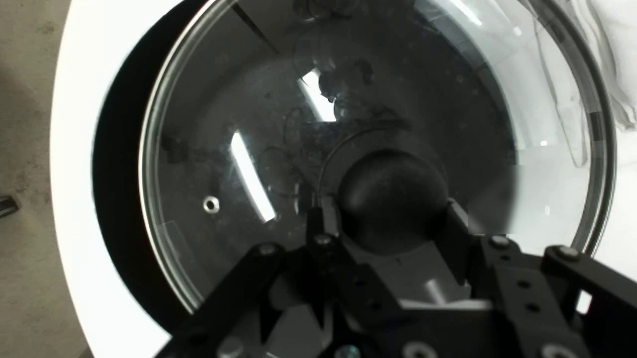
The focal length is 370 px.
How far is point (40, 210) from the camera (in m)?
1.114
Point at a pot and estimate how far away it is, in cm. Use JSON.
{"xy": [117, 164], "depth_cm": 21.8}
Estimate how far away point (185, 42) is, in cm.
20.3
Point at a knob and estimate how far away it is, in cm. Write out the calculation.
Pixel: (392, 181)
Edge pixels: (364, 249), (413, 157)
Span in pixels = sqrt((413 - 364)^2 + (249 - 157)^2) = 104 px
Physical span ≈ 4.5 cm
Depth = focal length * physical span / span in pixels = 370 * 4.5 / 104 = 16.0 cm
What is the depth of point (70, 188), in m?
0.328
